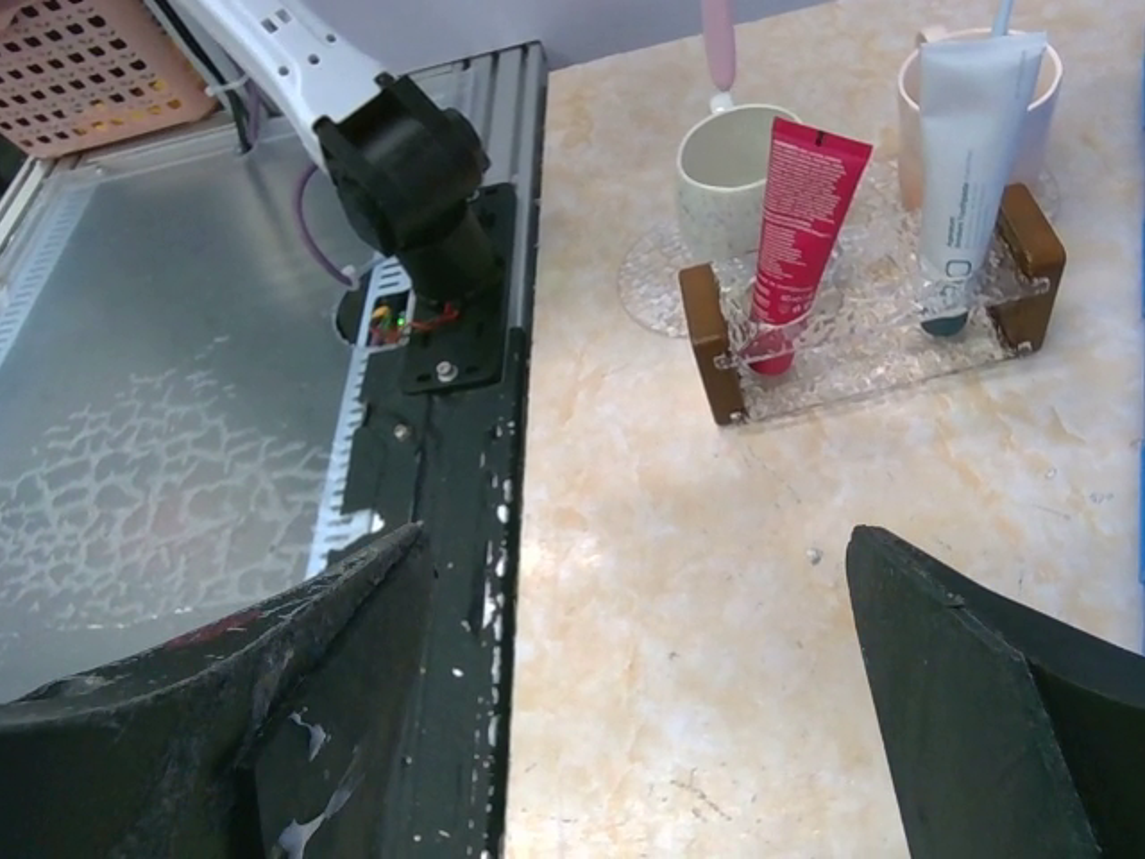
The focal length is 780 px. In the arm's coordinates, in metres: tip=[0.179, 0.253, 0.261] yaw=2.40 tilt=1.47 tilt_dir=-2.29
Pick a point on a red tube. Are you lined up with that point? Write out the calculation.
Red tube: at (820, 160)
Where the gripper would land if it went straight down: (758, 782)
Offset right in the picture ≈ 0.057 m
Offset up in the picture ≈ 0.229 m
Picture right, in the arm's axes = (cos(yaw), sin(yaw)) = (cos(2.40), sin(2.40)) = (-0.737, 0.675)
Picture up, in the arm's axes = (-sin(yaw), cos(yaw)) = (-0.675, -0.737)
Move = offset right × picture right + offset up × picture up = 0.057 × (-0.737, 0.675) + 0.229 × (-0.675, -0.737) = (-0.197, -0.130) m
Goal = tip + move = (0.179, 0.253) + (-0.197, -0.130) = (-0.018, 0.123) m
Length of the move = √((-0.197)² + (-0.130)²) = 0.236 m
Lined up (within 0.02 m)? 0.236 ≥ 0.02, so no
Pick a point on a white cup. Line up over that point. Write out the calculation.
White cup: at (725, 144)
Where the gripper would land if it went straight down: (758, 782)
Offset right in the picture ≈ 0.012 m, after correcting for the viewing angle (in raw pixels, the point is left of the landing spot)
Offset up in the picture ≈ 0.353 m
Picture right, in the arm's axes = (cos(yaw), sin(yaw)) = (cos(2.40), sin(2.40)) = (-0.737, 0.675)
Picture up, in the arm's axes = (-sin(yaw), cos(yaw)) = (-0.675, -0.737)
Move = offset right × picture right + offset up × picture up = 0.012 × (-0.737, 0.675) + 0.353 × (-0.675, -0.737) = (-0.247, -0.252) m
Goal = tip + move = (0.179, 0.253) + (-0.247, -0.252) = (-0.068, 0.001) m
Length of the move = √((-0.247)² + (-0.252)²) = 0.353 m
Lined up to begin with (within 0.02 m)? 0.353 ≥ 0.02, so no
